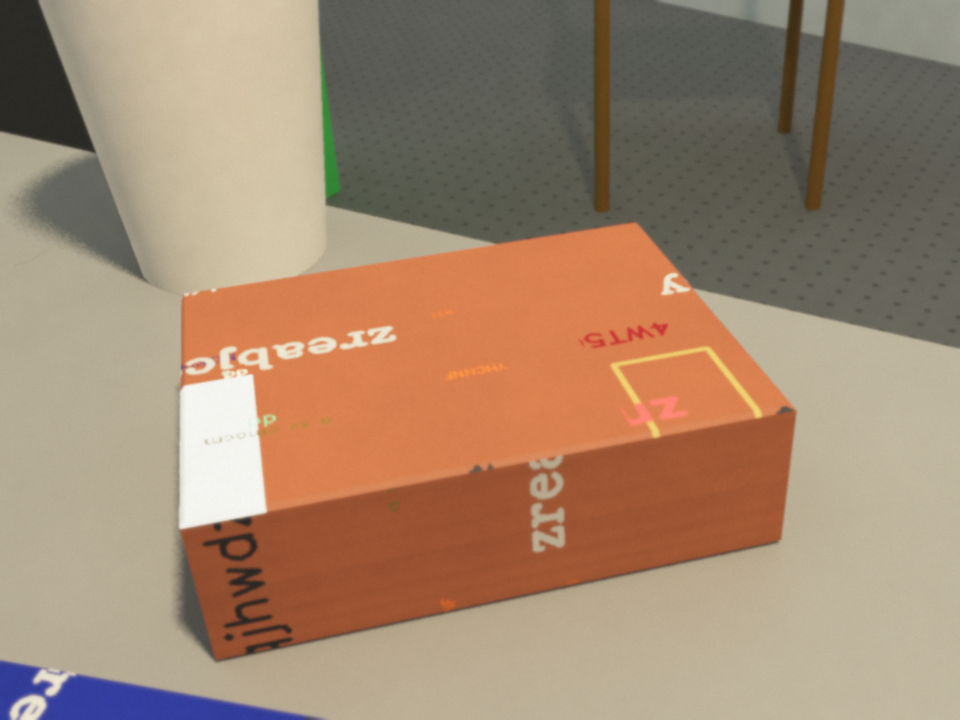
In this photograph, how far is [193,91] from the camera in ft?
0.772

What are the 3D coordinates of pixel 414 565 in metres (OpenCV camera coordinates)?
(-0.010, 0.032, 0.165)

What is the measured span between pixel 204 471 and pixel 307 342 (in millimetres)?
37

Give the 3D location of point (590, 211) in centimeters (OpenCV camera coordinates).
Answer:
(20.5, -27.5, 199.8)

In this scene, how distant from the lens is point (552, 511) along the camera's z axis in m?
0.166

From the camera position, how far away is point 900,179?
203.7 centimetres

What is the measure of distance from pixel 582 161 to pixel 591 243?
203.1 cm

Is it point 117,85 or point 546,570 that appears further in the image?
point 117,85

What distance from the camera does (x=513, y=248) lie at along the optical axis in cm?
21.8

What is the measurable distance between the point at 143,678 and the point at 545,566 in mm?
64

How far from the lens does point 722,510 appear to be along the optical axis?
0.572 ft

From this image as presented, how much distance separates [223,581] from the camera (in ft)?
0.520

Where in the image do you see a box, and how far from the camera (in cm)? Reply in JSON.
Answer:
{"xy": [463, 435], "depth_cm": 16.5}

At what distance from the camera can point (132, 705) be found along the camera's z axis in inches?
4.79

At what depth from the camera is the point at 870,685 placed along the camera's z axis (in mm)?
156

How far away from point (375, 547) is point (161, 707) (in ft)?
0.153

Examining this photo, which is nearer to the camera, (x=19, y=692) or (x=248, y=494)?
(x=19, y=692)

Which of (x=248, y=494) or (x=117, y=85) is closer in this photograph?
(x=248, y=494)
